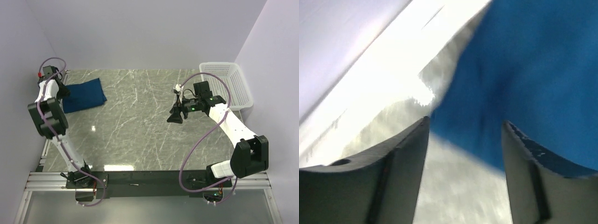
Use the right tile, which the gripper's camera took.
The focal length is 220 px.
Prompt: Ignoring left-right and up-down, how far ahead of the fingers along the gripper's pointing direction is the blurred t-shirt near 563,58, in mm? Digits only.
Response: 77

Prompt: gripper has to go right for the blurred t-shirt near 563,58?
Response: yes

